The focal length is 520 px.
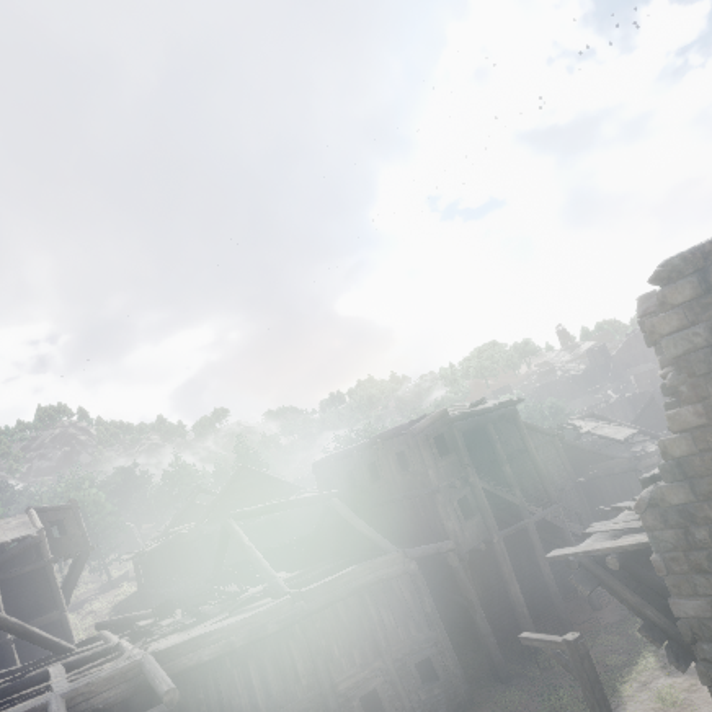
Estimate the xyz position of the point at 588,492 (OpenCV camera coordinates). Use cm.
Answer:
(1461, 876, 3225)

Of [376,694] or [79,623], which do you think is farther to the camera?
[79,623]

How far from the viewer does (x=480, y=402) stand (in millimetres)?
23416

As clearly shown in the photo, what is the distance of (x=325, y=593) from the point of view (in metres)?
16.9

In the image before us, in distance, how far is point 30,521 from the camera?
27557mm

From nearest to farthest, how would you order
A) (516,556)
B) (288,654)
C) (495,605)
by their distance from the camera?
(288,654), (495,605), (516,556)

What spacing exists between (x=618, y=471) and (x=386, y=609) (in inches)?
765

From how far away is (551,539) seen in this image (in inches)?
1046

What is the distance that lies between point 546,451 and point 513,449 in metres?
2.67

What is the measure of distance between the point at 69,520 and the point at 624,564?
2968cm

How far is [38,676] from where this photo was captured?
16.0 meters

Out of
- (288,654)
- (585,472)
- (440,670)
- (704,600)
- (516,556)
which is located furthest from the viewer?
(585,472)

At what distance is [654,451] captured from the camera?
31225 mm

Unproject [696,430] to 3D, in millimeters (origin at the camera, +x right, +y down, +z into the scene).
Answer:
(5859, 1337, 8953)

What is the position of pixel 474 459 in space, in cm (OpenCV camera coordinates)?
(598, 541, 2612)

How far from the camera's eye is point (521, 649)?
21.0 m

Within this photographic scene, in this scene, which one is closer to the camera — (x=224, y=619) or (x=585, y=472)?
(x=224, y=619)

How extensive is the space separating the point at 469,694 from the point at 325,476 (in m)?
12.9

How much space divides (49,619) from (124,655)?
14197mm

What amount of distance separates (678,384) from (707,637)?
15.2 feet

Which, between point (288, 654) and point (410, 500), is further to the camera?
point (410, 500)

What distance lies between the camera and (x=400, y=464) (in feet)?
75.4

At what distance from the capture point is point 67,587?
93.1 ft
